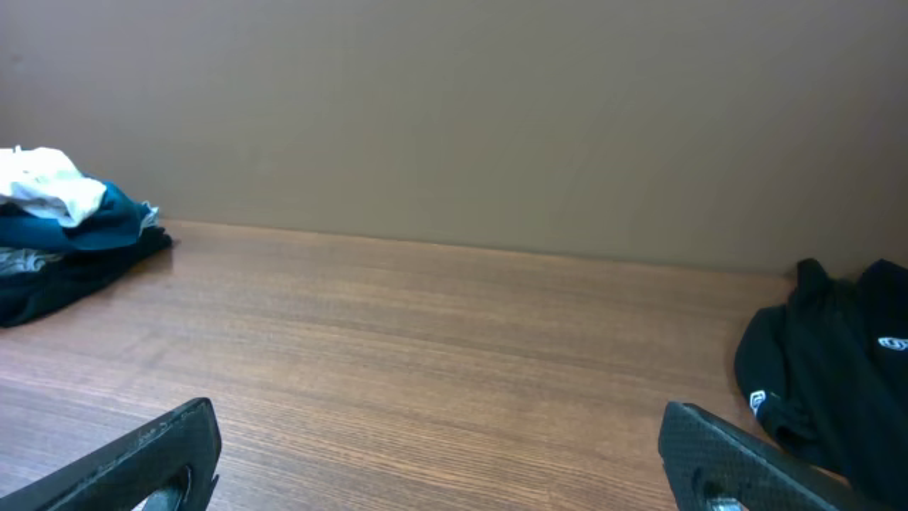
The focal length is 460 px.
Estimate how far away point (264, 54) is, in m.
0.606
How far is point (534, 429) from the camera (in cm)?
34.6
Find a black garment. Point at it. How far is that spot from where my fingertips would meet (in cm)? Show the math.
Where the fingertips would meet: pixel (448, 422), depth ≈ 9.5 cm
Black garment: pixel (833, 410), depth ≈ 33.8 cm
Ahead = object depth - fingertip depth = 33.8 - 9.5 = 24.3 cm
Right of the fingertips ≈ 28.4 cm
Down from the fingertips ≈ 8.2 cm
Distance = √(ahead² + right² + down²) = √(24.3² + 28.4² + 8.2²) = 38.3 cm
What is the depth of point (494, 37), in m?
0.524
